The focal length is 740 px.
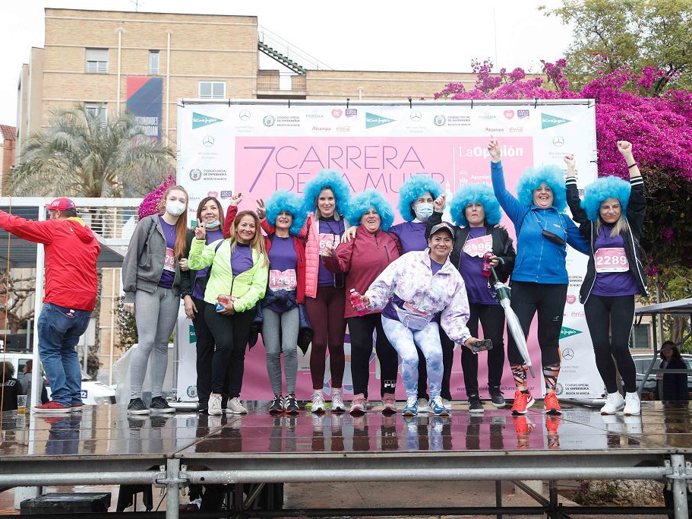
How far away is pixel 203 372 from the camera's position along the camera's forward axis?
20.6 feet

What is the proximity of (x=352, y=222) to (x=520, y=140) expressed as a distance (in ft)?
8.63

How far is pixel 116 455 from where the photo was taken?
11.9 feet

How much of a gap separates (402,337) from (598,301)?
1578mm

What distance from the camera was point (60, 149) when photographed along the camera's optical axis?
24112mm

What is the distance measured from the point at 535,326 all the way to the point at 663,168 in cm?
389

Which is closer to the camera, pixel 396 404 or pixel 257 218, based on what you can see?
pixel 257 218

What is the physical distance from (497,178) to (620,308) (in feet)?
4.82

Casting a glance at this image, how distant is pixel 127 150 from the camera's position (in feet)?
81.3

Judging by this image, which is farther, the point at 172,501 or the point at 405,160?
the point at 405,160

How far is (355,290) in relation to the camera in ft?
19.5

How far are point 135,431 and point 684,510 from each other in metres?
3.32

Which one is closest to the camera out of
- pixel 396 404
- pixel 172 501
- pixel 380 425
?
pixel 172 501

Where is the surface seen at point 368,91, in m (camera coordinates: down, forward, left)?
(-8.86, 38.86, -1.16)

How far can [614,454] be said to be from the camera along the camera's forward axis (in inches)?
146

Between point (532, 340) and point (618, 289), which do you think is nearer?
point (618, 289)

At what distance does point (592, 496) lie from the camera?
1008 cm

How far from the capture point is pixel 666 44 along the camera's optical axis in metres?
17.7

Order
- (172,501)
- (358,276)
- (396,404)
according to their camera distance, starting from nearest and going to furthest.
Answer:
(172,501)
(358,276)
(396,404)

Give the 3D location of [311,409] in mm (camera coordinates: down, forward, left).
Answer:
(1285, 6297, 292)

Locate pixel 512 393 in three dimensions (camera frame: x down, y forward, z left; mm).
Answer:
(1417, 7784, -1763)

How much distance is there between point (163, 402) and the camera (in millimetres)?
6390

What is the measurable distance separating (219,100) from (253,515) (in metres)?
4.41
